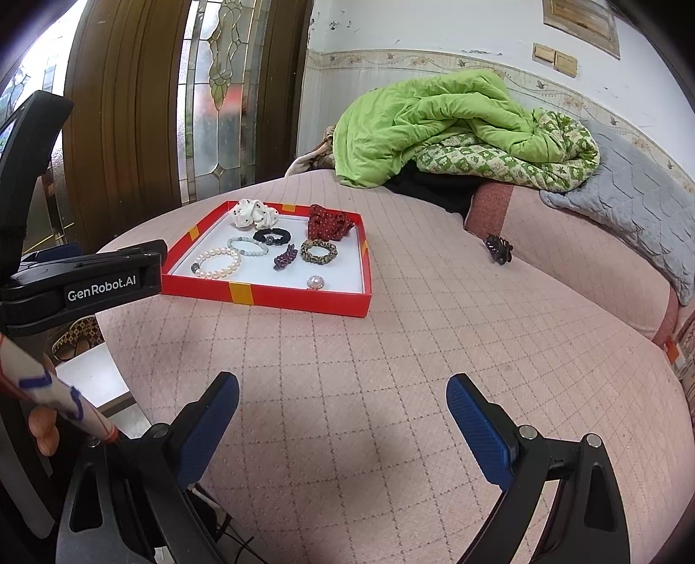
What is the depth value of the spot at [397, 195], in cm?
68.4 centimetres.
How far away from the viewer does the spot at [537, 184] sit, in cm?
51.6 centimetres.
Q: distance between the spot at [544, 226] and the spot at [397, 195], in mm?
410 millimetres.
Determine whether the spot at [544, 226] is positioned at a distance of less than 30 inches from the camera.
Yes.
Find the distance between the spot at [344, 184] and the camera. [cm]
70.4 centimetres.
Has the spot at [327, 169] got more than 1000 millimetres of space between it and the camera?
No.
